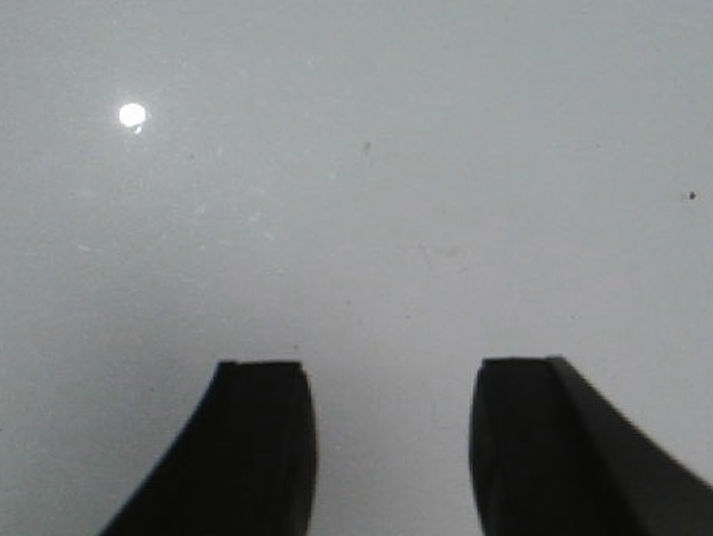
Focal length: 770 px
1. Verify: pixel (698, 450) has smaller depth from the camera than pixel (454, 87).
yes
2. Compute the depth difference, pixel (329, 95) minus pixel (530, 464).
267 millimeters
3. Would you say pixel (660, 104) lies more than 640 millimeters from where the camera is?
no
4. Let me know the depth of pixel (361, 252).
330 millimeters
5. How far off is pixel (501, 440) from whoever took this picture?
94 millimeters
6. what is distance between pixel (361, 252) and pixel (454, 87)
97 millimeters
